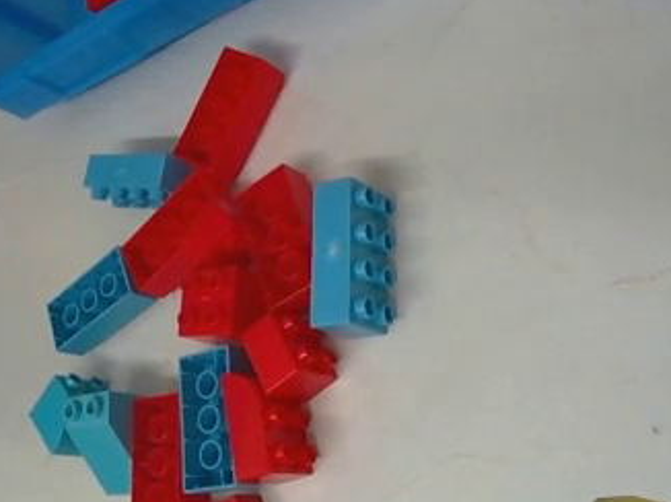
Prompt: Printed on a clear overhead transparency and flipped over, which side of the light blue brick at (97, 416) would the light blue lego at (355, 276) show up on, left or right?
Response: Left.

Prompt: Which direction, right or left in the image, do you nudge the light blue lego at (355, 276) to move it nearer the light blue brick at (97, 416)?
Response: Left.

